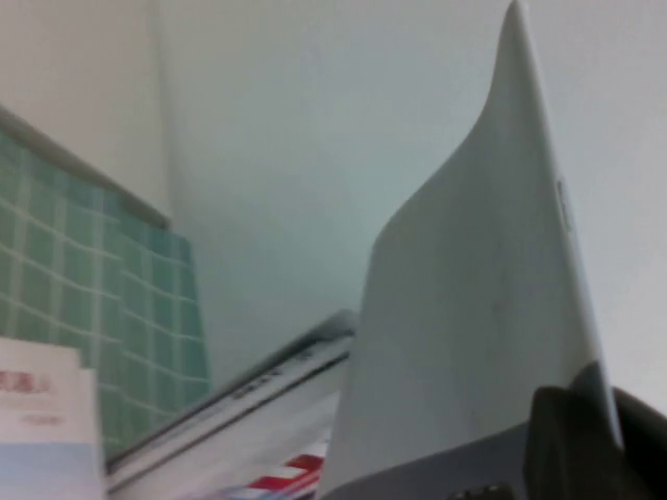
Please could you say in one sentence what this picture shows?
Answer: It shows a slightly blurry, close-up view of a curved pale sheet in front of some printed items, with a pale wall and a green gridded surface behind.
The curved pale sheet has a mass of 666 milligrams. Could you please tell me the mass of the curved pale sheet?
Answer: The curved pale sheet has a mass of 666 milligrams.
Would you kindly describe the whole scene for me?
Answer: A curved, pale grey sheet rises on the right, with a dark object at its lower edge. Behind it are a slanted item with a pale edge and some red and white patterning, and a white item with reddish print stands at the lower left. The background is a plain pale wall with a green gridded surface on the left.
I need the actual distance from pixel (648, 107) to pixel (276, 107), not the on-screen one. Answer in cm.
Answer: approx. 36.4 centimetres
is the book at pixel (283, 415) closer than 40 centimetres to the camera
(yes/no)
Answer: yes
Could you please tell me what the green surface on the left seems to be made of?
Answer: It seems to be made of ceramic tiles with pale grout lines between them.
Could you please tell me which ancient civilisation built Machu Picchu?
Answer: The Inca
